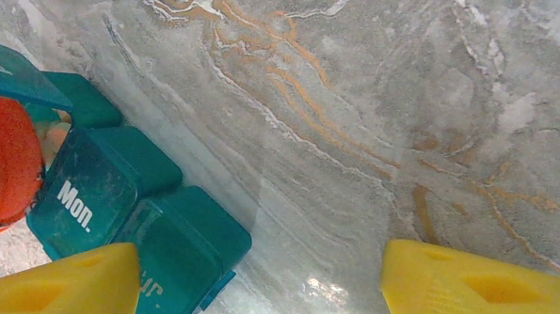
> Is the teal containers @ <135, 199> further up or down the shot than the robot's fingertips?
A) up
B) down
A)
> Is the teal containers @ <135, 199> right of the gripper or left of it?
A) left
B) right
A)
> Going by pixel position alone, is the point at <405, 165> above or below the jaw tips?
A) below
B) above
B)
